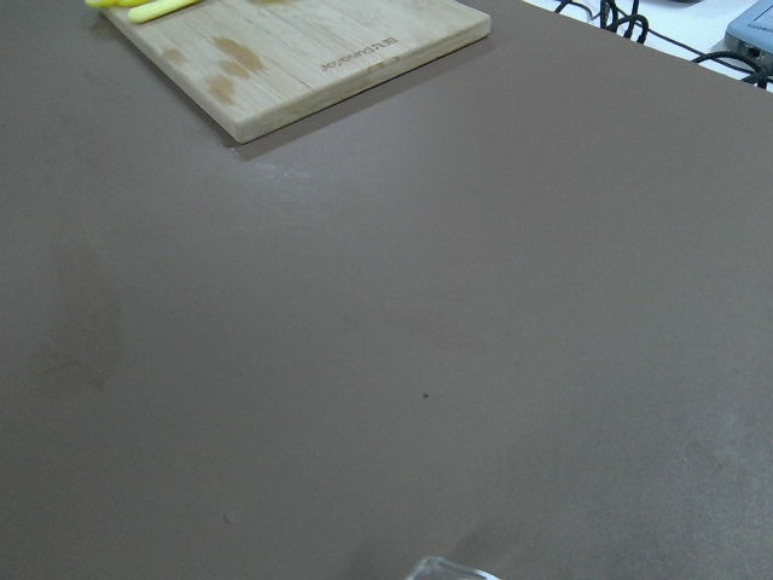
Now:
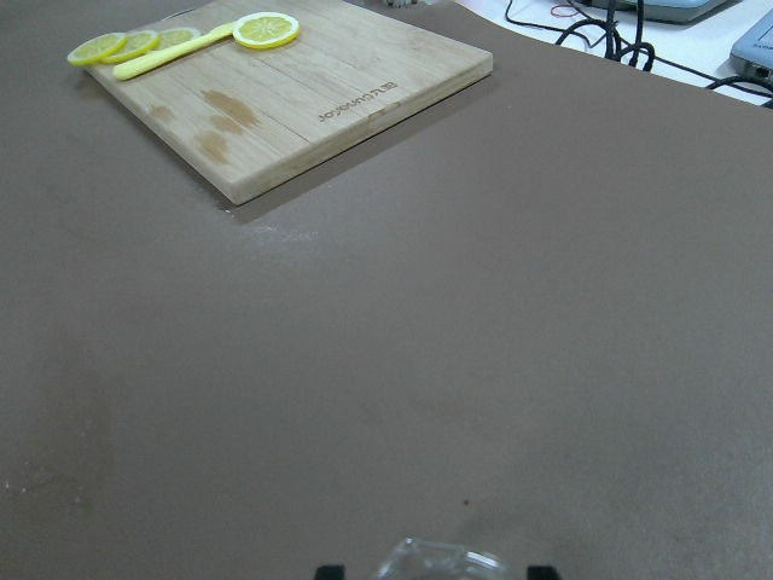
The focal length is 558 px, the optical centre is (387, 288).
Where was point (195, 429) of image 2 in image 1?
[195, 330]
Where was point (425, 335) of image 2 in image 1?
[405, 262]
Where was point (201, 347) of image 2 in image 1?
[203, 263]
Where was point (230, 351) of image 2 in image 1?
[229, 267]
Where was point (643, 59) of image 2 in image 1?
[637, 32]
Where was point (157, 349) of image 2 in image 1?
[164, 264]
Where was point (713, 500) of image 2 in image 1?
[638, 405]
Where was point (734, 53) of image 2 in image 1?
[730, 33]
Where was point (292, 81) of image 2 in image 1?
[299, 32]
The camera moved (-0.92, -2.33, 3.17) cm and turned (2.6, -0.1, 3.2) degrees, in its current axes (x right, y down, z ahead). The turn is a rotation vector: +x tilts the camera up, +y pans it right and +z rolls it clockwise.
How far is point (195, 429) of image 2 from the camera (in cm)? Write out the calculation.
Match in image 1: (195, 330)
Lens distortion: small
With the camera's turn undone = (195, 330) rotated by (-2.6, 0.1, -3.2) degrees = (199, 366)
Parallax in y = 366 - 429 = -63 px
Pixels from centre = 366 - 288 = 78 px
Depth = (focal length * move down - pixels from centre * move ahead) / parallax = (558 * (-2.33) - 78 * 3.17) / (-63) = (-1300.14 - 247.26) / (-63) = -1547.4 / (-63) = 24.6 cm
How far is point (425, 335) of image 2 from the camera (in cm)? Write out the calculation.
Match in image 1: (405, 262)
Lens distortion: small
With the camera's turn undone = (405, 262) rotated by (-2.6, 0.1, -3.2) degrees = (405, 286)
Parallax in y = 286 - 335 = -49 px
Pixels from centre = 286 - 288 = -2 px
Depth = (focal length * move down - pixels from centre * move ahead) / parallax = (558 * (-2.33) - (-2) * 3.17) / (-49) = (-1300.14 - (-6.34)) / (-49) = -1293.8 / (-49) = 26.4 cm
